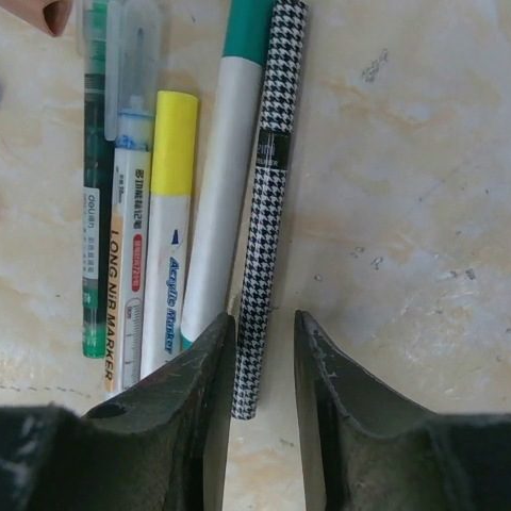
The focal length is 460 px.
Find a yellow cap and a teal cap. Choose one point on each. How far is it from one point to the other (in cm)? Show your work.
Yellow cap: at (175, 128), depth ≈ 13.7 cm
Teal cap: at (251, 21), depth ≈ 12.7 cm
Difference across the image ≈ 3.6 cm
Depth difference = 13.7 − 12.7 = 1.0 cm
Total distance = √(difference across the image² + depth difference²) = √(3.6² + 1.0²) = 3.7 cm
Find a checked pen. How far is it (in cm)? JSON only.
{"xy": [268, 192], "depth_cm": 13.7}
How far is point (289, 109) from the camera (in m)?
0.133
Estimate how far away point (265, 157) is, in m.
0.135
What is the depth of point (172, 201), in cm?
14.1
